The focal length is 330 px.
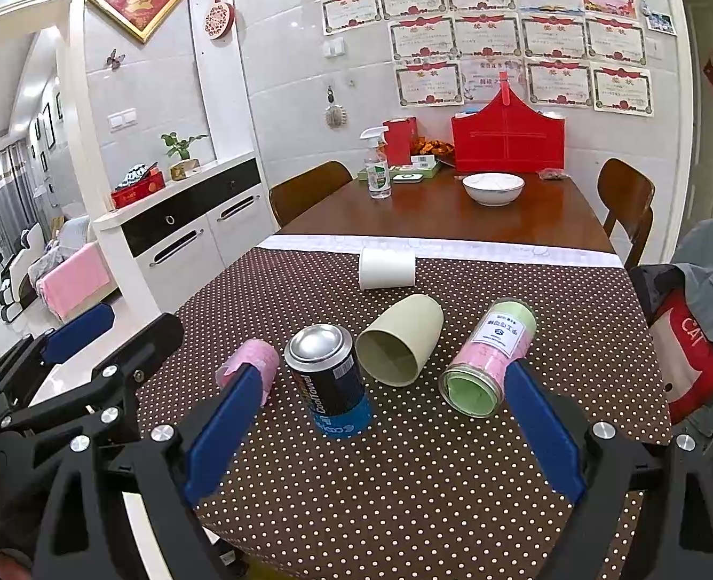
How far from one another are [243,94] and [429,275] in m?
1.577

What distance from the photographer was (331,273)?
0.615 m

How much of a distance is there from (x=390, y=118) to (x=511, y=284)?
3.533 feet

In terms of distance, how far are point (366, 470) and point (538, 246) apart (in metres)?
0.503

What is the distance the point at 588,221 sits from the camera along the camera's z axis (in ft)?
2.002

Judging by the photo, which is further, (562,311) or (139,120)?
(139,120)

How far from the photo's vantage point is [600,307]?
15.15 inches

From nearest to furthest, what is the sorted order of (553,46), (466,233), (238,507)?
(238,507)
(466,233)
(553,46)

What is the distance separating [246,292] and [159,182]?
1040 millimetres

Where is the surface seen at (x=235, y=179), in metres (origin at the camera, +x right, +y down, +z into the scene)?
(-0.621, -0.551, 1.526)

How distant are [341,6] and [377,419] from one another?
1.551m

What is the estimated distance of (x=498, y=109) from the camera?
35.50 inches

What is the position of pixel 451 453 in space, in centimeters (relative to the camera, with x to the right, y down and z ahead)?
(8.8, 15.8, 28.0)

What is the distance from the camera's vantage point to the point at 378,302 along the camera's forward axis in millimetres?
508

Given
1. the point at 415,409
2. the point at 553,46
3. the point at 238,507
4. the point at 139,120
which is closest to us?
the point at 238,507

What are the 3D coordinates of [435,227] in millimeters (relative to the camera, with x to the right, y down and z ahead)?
(173, -139, 704)

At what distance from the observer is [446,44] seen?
98.5 cm

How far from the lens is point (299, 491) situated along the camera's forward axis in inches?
10.82

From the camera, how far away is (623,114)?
80.4 centimetres

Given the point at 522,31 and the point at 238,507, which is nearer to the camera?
the point at 238,507

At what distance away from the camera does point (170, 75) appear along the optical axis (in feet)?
4.431

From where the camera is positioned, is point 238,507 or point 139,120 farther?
point 139,120

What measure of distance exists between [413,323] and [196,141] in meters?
1.743
